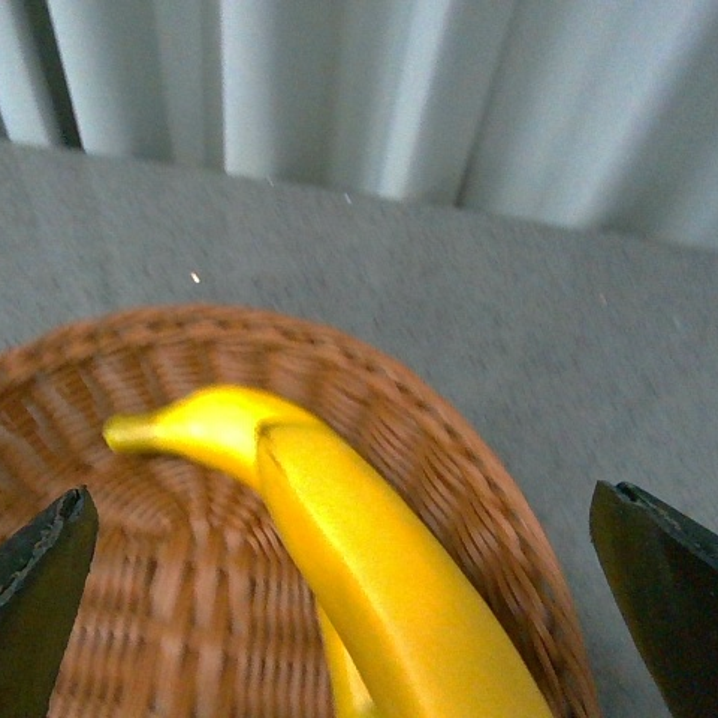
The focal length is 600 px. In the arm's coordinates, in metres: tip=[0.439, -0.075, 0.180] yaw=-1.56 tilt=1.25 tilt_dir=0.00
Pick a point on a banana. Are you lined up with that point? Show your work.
Banana: at (416, 646)
Going straight down, the gripper lands at: (283, 703)
Error right in the image ≈ 0.031 m
Error up in the image ≈ -0.002 m
Image right, in the arm's axes = (cos(yaw), sin(yaw)) = (cos(-1.56), sin(-1.56)) = (0.011, -1.000)
Image up, in the arm's axes = (-sin(yaw), cos(yaw)) = (1.000, 0.011)
Move = error right × image right + error up × image up = 0.031 × (0.011, -1.000) + (-0.002) × (1.000, 0.011) = (-0.002, -0.031) m
Goal = tip + move = (0.439, -0.075) + (-0.002, -0.031) = (0.437, -0.106) m
Length of the move = √((-0.002)² + (-0.031)²) = 0.031 m
Lined up (within 0.02 m)? 0.031 ≥ 0.02, so no
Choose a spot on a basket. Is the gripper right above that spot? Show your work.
Basket: at (196, 624)
Going straight down, the gripper lands at: (283, 703)
Error right in the image ≈ -0.033 m
Error up in the image ≈ 0.026 m
Image right, in the arm's axes = (cos(yaw), sin(yaw)) = (cos(-1.56), sin(-1.56)) = (0.011, -1.000)
Image up, in the arm's axes = (-sin(yaw), cos(yaw)) = (1.000, 0.011)
Move = error right × image right + error up × image up = -0.033 × (0.011, -1.000) + 0.026 × (1.000, 0.011) = (0.026, 0.033) m
Goal = tip + move = (0.439, -0.075) + (0.026, 0.033) = (0.465, -0.042) m
Length of the move = √(0.026² + 0.033²) = 0.042 m
Lined up (within 0.02 m)? 0.042 ≥ 0.02, so no
